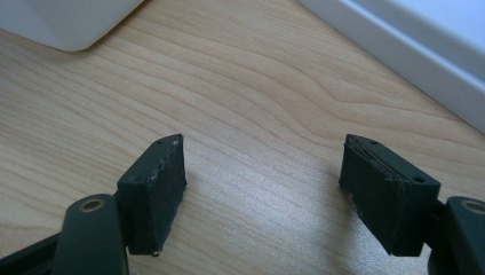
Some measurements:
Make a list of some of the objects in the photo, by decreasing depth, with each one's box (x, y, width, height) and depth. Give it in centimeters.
white plastic container: [0, 0, 143, 52], 12.3 cm
white plastic container: [299, 0, 186, 133], 11.7 cm

